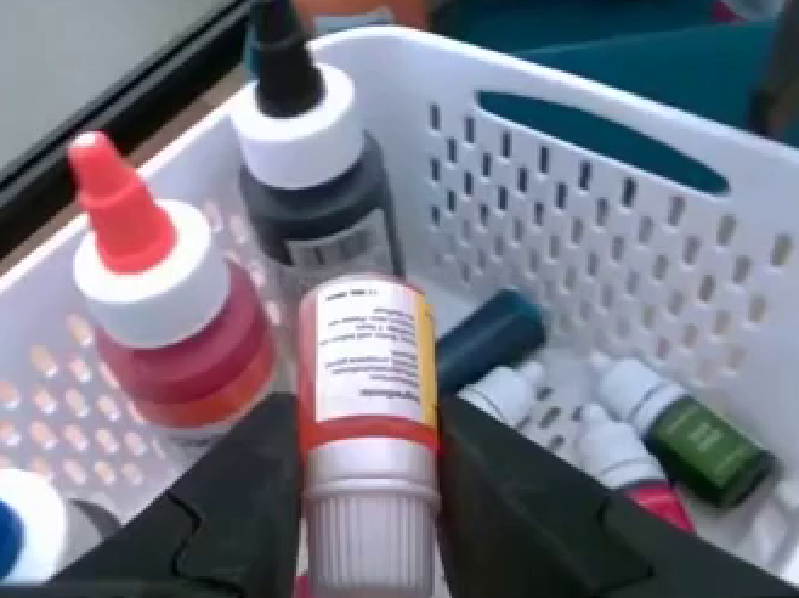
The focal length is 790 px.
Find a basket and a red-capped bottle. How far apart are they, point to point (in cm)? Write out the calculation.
Basket: at (778, 285), depth ≈ 16.4 cm
Red-capped bottle: at (183, 331), depth ≈ 14.9 cm
Offset in the image plane ≈ 12.3 cm
Depth offset = 16.4 − 14.9 = 1.5 cm
Straight-line distance = √(offset in the image plane² + depth offset²) = √(12.3² + 1.5²) = 12.4 cm
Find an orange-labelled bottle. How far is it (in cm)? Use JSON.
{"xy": [367, 322], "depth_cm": 10.2}
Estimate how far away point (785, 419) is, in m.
0.17
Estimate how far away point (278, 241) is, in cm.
18.2
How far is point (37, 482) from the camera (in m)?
0.12
